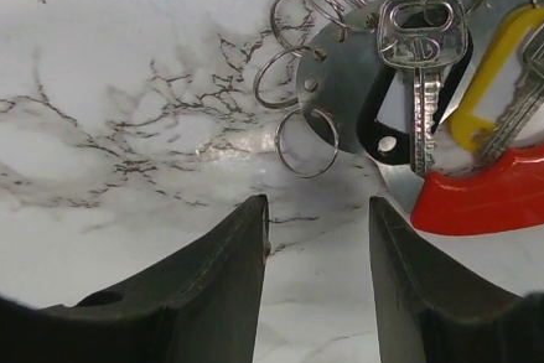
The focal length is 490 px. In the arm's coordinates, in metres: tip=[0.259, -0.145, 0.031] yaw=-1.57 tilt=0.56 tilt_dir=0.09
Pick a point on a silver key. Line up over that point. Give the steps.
Silver key: at (421, 52)
Going straight down, the gripper lands at: (322, 186)
Offset right in the image ≈ 0.030 m
Offset up in the image ≈ 0.047 m
Image right, in the arm's axes = (cos(yaw), sin(yaw)) = (cos(-1.57), sin(-1.57)) = (0.001, -1.000)
Image up, in the arm's axes = (-sin(yaw), cos(yaw)) = (1.000, 0.001)
Move = offset right · image right + offset up · image up = 0.030 · (0.001, -1.000) + 0.047 · (1.000, 0.001) = (0.047, -0.030) m
Target = tip + move = (0.259, -0.145) + (0.047, -0.030) = (0.306, -0.175) m
Length of the move = √(0.047² + (-0.030)²) = 0.056 m
Lined up before the move (within 0.02 m)? 0.056 ≥ 0.02, so no
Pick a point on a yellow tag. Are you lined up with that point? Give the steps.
Yellow tag: at (490, 93)
Going straight down, the gripper lands at: (322, 186)
Offset right in the image ≈ 0.051 m
Offset up in the image ≈ 0.035 m
Image right, in the arm's axes = (cos(yaw), sin(yaw)) = (cos(-1.57), sin(-1.57)) = (0.001, -1.000)
Image up, in the arm's axes = (-sin(yaw), cos(yaw)) = (1.000, 0.001)
Move = offset right · image right + offset up · image up = 0.051 · (0.001, -1.000) + 0.035 · (1.000, 0.001) = (0.035, -0.051) m
Target = tip + move = (0.259, -0.145) + (0.035, -0.051) = (0.294, -0.196) m
Length of the move = √(0.035² + (-0.051)²) = 0.062 m
Lined up (within 0.02 m)? 0.062 ≥ 0.02, so no
